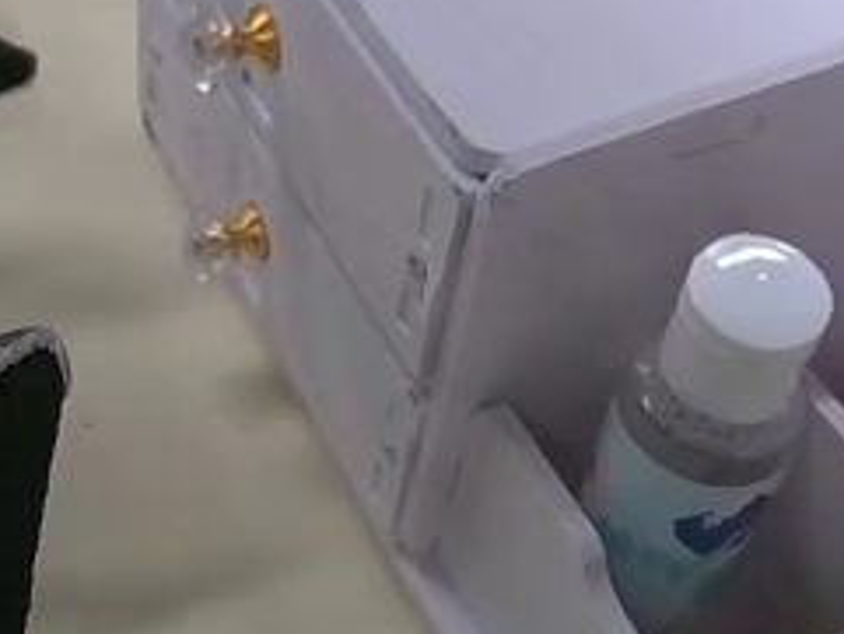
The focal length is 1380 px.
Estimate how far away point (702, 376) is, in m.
0.217
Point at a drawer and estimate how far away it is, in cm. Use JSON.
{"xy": [362, 166], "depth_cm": 25.4}
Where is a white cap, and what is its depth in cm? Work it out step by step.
Position in the image: (751, 317)
Endpoints: (705, 411), (783, 246)
Size in pixels = sqrt((783 - 705)^2 + (411 - 246)^2) = 183 px
Actual size: about 2.9 cm
Depth = focal length * actual size / size in pixels = 1380 * 2.9 / 183 = 21.9 cm
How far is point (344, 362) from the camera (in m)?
0.291
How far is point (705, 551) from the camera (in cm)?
23.6
